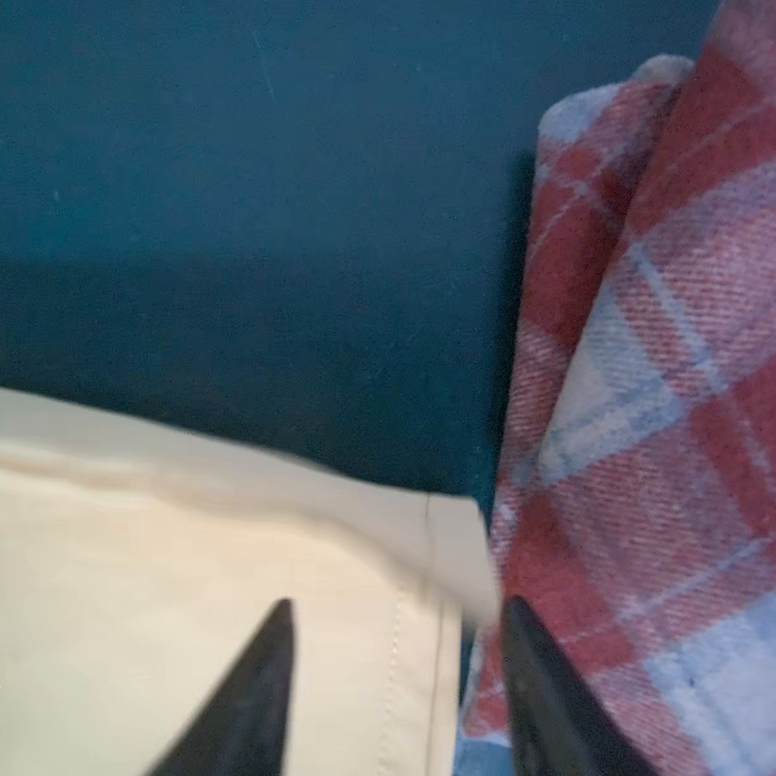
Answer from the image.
Seen from the wrist camera, the cloth near [747, 535] is offset from the fingertips by 97mm right.
The gripper's remaining advance to be level with the cloth near [747, 535] is 25mm.
